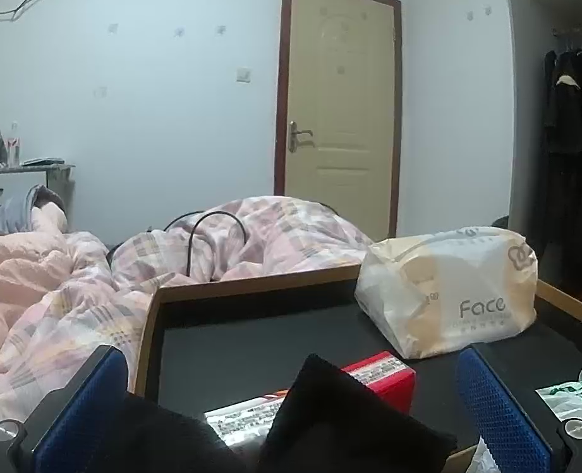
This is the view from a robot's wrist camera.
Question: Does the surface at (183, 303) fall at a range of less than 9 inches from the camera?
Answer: no

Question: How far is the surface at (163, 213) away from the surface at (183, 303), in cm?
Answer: around 195.7 centimeters

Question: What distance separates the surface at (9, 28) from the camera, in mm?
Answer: around 1580 millimeters

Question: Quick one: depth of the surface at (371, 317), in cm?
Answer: around 30.5 centimeters

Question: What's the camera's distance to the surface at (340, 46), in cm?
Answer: around 234.8 centimeters

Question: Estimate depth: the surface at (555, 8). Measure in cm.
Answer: around 107.0 centimeters

